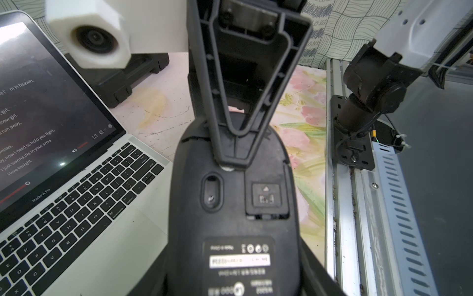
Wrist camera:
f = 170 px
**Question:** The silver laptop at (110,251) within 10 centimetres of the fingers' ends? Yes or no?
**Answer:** No.

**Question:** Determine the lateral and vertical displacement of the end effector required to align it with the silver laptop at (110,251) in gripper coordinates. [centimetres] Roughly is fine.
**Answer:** Left: 16 centimetres, down: 13 centimetres.

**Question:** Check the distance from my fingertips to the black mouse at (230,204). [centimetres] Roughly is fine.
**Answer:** 4 centimetres.

